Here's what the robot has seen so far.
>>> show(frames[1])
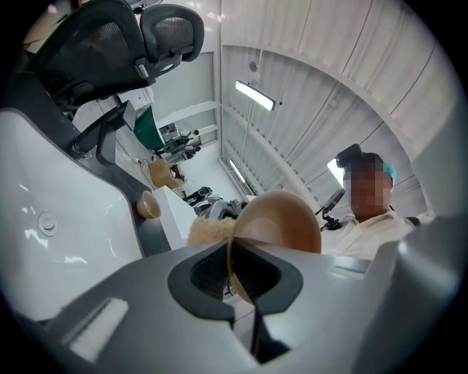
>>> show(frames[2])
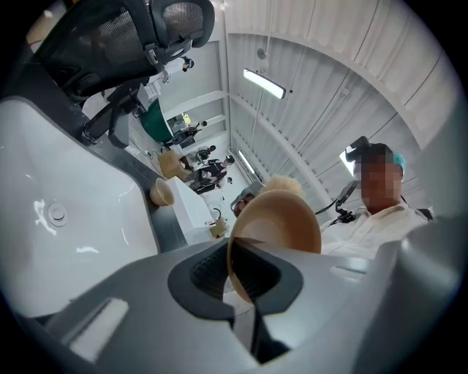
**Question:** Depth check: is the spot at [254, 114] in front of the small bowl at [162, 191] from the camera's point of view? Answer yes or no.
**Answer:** no

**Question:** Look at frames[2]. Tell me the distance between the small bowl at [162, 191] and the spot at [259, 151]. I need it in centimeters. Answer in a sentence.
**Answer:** I'd say 375 centimeters.

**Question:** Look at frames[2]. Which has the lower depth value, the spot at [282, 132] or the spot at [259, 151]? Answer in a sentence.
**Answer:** It looks like the spot at [282, 132] is nearer.

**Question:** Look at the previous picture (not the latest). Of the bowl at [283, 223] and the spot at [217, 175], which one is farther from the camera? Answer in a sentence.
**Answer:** The spot at [217, 175], it's more distant.

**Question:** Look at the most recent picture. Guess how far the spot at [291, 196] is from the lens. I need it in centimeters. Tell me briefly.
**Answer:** Estimated at 13 centimeters.

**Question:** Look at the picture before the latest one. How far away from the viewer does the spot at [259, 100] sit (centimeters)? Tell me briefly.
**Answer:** Roughly 169 centimeters.

